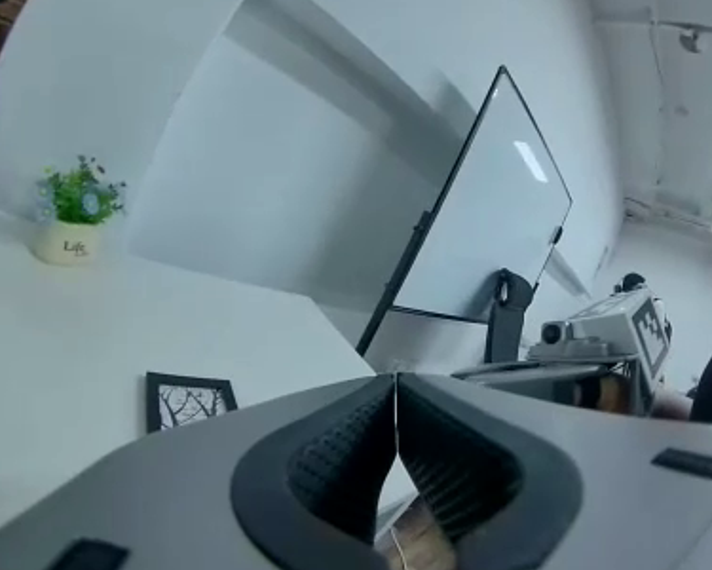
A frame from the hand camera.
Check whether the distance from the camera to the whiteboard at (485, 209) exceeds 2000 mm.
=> No.
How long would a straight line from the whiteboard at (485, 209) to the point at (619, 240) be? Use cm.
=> Best guess: 446.7 cm.
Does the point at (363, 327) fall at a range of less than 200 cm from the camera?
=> Yes.
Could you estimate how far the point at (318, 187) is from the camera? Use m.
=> 0.911 m, roughly.
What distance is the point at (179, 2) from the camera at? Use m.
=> I'd estimate 0.361 m.
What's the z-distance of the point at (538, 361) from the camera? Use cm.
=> Roughly 22.1 cm from the viewpoint.
